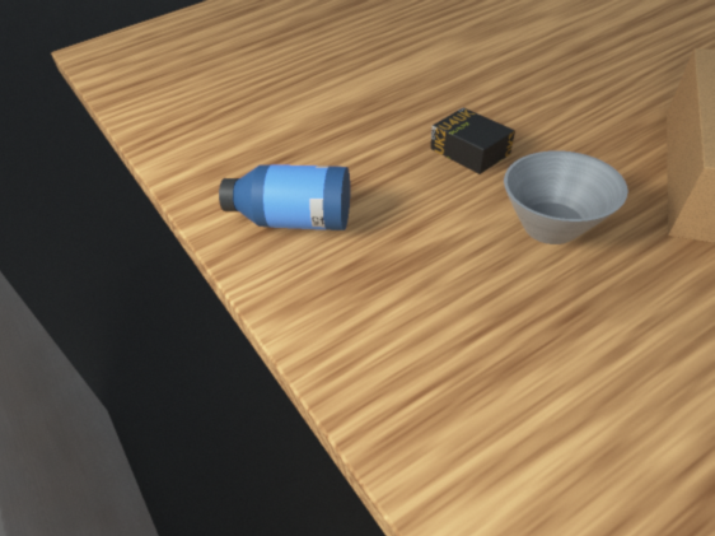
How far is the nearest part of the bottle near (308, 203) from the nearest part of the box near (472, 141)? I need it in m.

0.113m

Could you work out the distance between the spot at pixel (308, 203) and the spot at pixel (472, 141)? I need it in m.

0.175m

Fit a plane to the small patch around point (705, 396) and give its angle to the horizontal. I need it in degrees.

0°

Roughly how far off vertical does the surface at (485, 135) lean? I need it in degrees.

90°

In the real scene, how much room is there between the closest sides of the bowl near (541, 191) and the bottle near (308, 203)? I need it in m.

0.128m

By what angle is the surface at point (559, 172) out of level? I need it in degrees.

63°

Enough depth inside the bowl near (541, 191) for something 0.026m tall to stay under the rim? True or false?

true

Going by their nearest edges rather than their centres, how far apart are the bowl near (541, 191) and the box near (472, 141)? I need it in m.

0.049m

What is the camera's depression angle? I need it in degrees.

45°

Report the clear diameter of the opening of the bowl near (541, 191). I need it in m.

0.085m

